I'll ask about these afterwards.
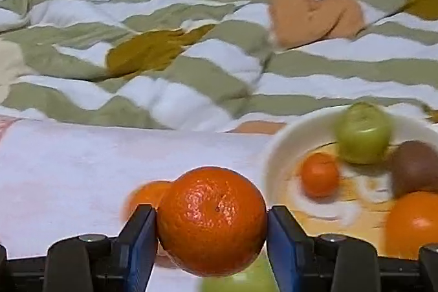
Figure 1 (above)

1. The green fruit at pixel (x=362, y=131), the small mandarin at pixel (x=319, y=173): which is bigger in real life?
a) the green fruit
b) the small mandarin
a) the green fruit
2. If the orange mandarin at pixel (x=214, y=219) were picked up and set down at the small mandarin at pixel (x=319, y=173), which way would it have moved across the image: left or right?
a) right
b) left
a) right
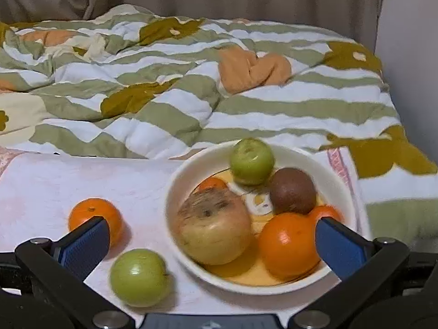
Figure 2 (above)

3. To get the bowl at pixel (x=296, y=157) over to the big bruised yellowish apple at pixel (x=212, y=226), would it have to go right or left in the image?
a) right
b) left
b) left
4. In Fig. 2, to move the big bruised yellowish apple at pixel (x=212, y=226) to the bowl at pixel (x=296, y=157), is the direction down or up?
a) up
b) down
a) up
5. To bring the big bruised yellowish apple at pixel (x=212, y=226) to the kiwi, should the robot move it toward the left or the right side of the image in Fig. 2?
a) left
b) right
b) right
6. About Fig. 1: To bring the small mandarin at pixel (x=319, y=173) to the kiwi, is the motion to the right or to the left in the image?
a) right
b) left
a) right
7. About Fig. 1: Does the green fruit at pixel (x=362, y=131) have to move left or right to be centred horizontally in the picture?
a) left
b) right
a) left
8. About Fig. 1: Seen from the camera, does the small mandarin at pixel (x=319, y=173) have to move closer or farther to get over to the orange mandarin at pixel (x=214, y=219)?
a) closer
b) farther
a) closer
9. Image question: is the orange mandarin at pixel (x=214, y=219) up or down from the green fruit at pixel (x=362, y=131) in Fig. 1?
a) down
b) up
a) down
